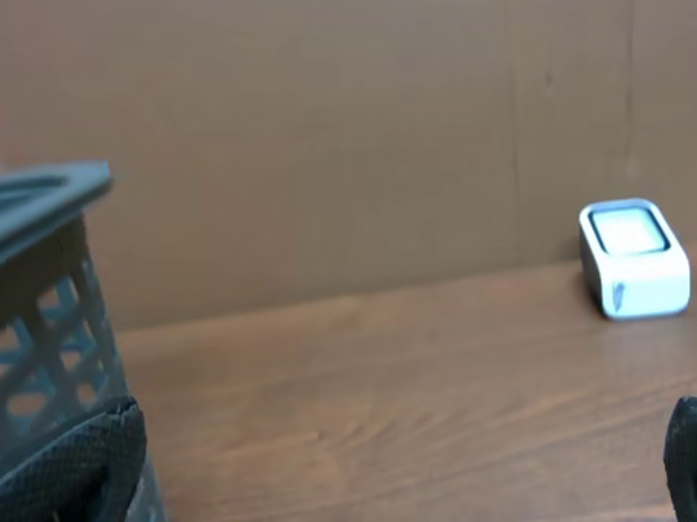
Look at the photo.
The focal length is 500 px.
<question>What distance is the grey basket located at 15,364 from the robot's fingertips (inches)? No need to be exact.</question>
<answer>About 7 in from the grey basket located at 15,364.</answer>
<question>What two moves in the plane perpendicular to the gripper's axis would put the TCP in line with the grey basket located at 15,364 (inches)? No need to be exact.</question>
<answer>The alignment correction needed for the grey basket located at 15,364 in the gripper's frame is 6 in left and 2 in down.</answer>
